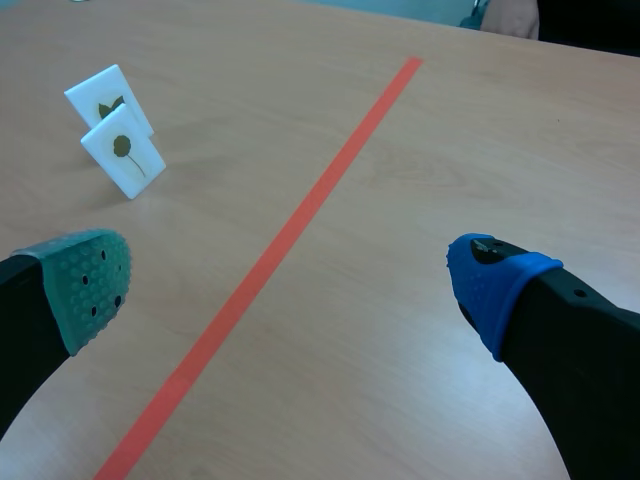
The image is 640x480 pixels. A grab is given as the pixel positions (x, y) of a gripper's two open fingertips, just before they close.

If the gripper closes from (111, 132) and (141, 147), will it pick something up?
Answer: Yes

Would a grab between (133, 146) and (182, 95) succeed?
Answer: No

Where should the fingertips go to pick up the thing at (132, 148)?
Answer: [[91, 175], [146, 119]]

